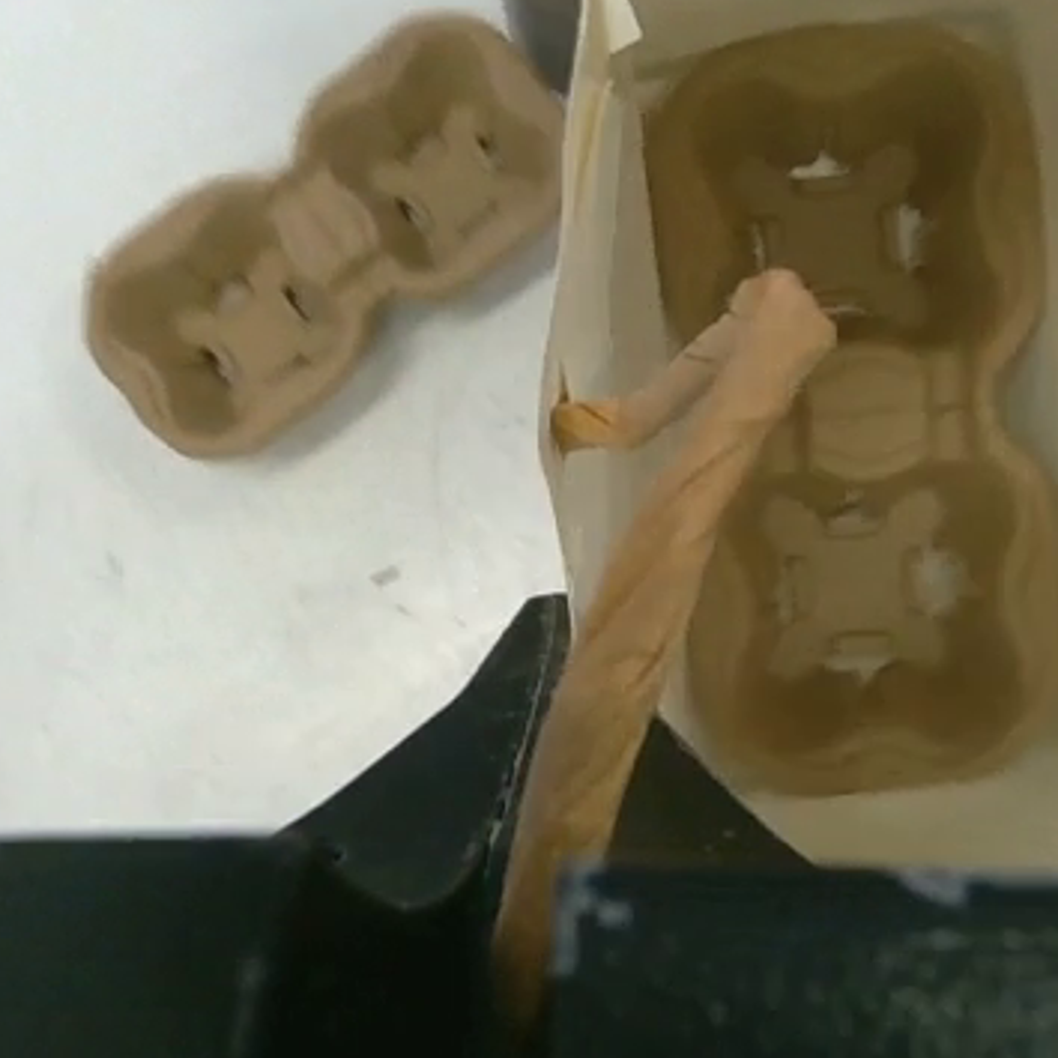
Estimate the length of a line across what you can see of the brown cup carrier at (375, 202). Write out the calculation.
Actual span ≈ 21.1 cm
Endpoints: (127, 397), (534, 78)
Span in pixels = √((534 - 127)² + (397 - 78)²) = 517 px
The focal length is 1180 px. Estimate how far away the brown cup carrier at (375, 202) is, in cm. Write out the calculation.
Distance = focal length · actual span / span in pixels = 1180 · 21.1 / 517 = 48.2 cm
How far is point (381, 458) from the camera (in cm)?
52.4
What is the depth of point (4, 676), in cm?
52.7
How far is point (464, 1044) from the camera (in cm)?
5.8
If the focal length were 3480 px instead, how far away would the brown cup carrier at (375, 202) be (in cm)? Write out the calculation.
Distance = focal length · actual span / span in pixels = 3480 · 21.1 / 517 = 142.0 cm
